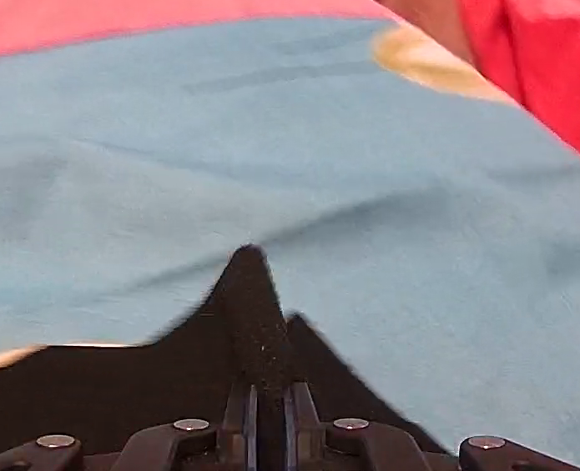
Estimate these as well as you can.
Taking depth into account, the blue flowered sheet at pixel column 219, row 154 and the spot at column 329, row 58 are 13.1 centimetres apart.
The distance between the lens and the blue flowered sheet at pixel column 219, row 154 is 28.6 centimetres.
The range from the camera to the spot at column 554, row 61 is 74.2 centimetres.
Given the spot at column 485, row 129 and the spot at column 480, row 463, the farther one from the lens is the spot at column 485, row 129.
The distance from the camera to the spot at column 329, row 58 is 37.9 centimetres.
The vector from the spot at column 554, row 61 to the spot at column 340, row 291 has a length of 65.0 centimetres.
